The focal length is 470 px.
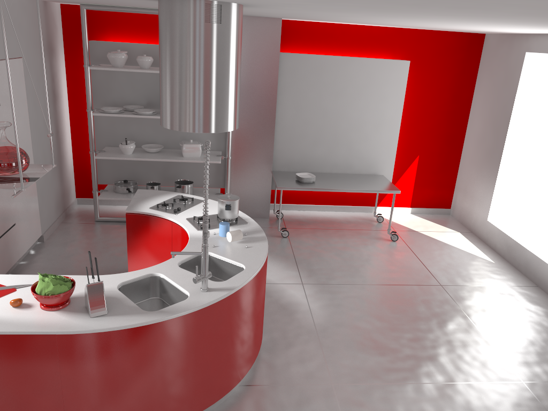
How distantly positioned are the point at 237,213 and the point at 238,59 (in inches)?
49.0

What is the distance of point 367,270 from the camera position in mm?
5291

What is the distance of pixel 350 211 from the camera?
23.2 feet

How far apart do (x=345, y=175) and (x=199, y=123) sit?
3.16m

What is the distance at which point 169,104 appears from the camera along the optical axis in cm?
366

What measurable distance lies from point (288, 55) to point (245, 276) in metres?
3.69

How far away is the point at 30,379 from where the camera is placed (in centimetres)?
255

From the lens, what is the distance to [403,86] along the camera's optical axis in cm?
622

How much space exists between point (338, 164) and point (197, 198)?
2.58m

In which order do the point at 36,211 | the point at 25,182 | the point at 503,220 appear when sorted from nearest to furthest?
the point at 25,182 < the point at 36,211 < the point at 503,220

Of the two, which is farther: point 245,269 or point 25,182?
point 245,269

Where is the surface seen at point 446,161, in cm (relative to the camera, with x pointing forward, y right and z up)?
(695, 252, 64)

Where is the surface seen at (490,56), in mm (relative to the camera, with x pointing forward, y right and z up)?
(6251, 2851, 1963)

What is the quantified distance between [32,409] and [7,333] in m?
0.50

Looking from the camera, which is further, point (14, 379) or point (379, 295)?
point (379, 295)

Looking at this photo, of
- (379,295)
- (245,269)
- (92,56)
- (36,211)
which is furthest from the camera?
(92,56)

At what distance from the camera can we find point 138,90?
5928mm

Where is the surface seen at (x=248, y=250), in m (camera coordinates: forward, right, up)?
(3.53, -0.19, -0.33)

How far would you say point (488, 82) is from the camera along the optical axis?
6.27 meters

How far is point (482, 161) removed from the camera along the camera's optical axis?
637 cm

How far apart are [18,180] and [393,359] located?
2996mm

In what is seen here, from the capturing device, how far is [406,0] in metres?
2.37

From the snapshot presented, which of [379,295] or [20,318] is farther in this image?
[379,295]
